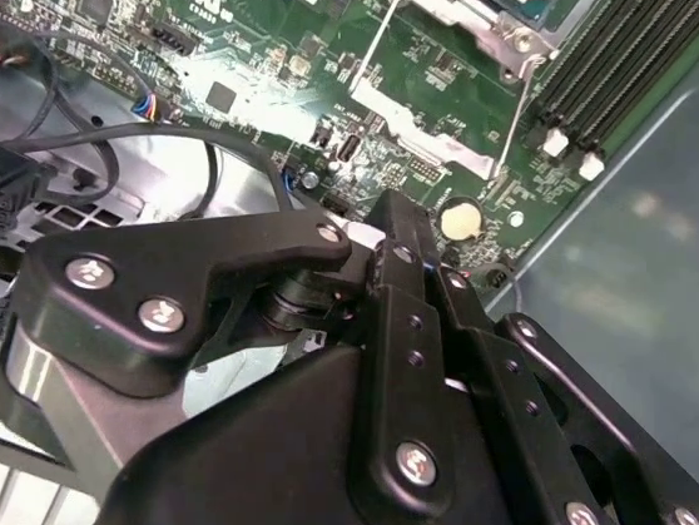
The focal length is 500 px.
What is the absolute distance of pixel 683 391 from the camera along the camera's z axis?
245mm

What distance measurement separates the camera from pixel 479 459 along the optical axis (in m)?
0.08

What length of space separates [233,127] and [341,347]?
0.17 metres

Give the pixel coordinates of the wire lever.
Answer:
(509, 144)

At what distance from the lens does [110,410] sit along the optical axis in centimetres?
6.6

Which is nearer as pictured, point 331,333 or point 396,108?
point 331,333

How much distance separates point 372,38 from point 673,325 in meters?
0.19

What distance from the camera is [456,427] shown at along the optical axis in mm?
83

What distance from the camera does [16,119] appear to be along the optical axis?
0.24 meters

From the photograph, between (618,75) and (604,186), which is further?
(604,186)

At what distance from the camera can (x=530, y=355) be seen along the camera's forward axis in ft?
0.36

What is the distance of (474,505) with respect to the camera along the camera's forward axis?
0.07 meters

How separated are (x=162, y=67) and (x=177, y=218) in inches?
3.15

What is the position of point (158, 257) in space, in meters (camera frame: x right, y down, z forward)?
(-0.031, -0.001, 0.080)

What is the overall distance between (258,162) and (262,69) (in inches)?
1.55

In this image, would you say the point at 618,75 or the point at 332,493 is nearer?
the point at 332,493

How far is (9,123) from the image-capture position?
0.24m

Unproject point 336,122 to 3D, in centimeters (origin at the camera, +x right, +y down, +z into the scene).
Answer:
(-0.6, -6.3, 22.2)
